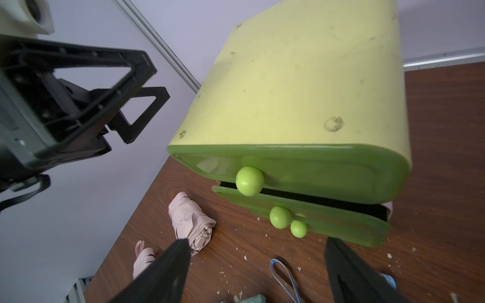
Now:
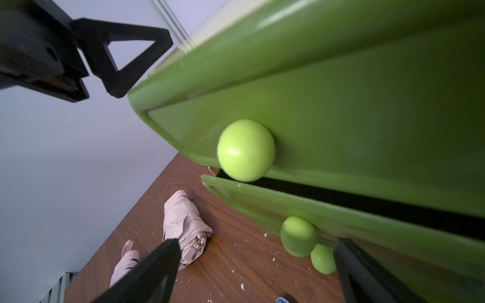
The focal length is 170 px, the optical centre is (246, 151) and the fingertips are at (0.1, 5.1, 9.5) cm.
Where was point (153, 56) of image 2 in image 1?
[155, 109]
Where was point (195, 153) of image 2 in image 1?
[210, 174]
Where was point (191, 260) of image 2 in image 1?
[202, 246]
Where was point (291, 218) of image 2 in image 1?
[275, 207]
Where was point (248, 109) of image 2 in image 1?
[249, 163]
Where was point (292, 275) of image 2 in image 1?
[280, 243]
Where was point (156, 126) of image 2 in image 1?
[184, 161]
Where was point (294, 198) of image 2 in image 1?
[276, 197]
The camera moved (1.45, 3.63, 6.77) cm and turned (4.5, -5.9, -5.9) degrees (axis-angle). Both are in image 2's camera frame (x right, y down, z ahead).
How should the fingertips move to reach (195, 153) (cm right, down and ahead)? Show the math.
Match in image 1: (210, 174)
Lens distortion: small, but non-square pixels can throw off triangulation
Depth ~ 12.5 cm
Right of the camera = (x - centre x) * depth / focal length = (195 - 246) * 12.5 / 170 = -3.8 cm
Down from the camera = (y - centre y) * depth / focal length = (153 - 151) * 12.5 / 170 = 0.1 cm
From the fingertips = (right, down, depth) - fingertips = (-3.8, 0.1, 12.5) - (0.1, 5.1, 9.5) = (-3.9, -5.0, 3.0) cm
Would closing now pinch that exact spot? no
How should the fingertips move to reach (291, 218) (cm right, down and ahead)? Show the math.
Match in image 1: (275, 207)
Lens distortion: small, but non-square pixels can throw off triangulation
Depth ~ 11.1 cm
Right of the camera ~ 2.9 cm
Down from the camera ~ 4.1 cm
From the fingertips = (right, down, depth) - fingertips = (2.9, 4.1, 11.1) - (0.1, 5.1, 9.5) = (2.8, -1.0, 1.6) cm
Would closing now pinch that exact spot? no
